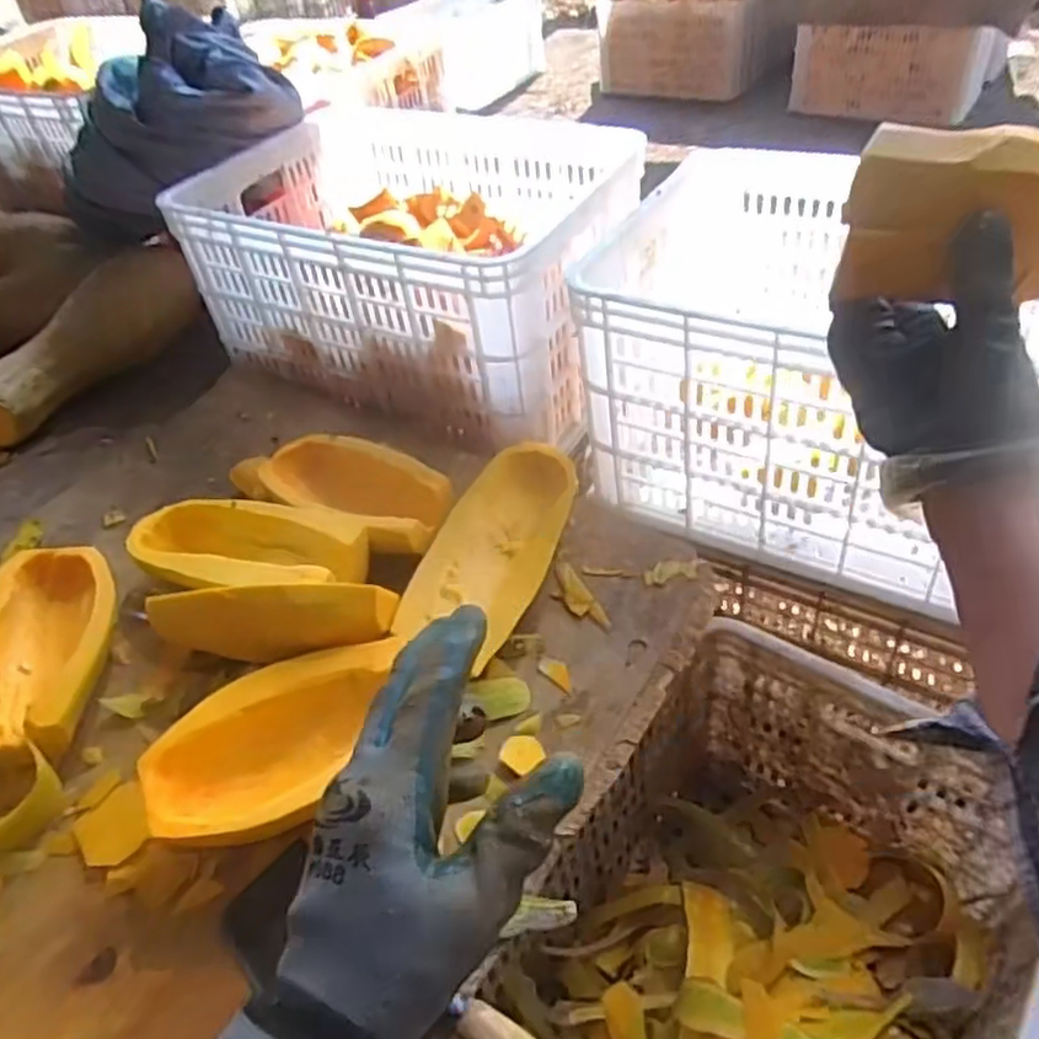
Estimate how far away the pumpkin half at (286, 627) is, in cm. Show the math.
Endpoints: (149, 624), (395, 614)
Actual span ~ 20.8 cm
Span in the image = sqrt((395 - 149)**2 + (624 - 614)**2) = 246 px
Focal length ~ 800 px
Distance = focal length * actual span / span in the image = 800 * 20.8 / 246 = 67.6 cm
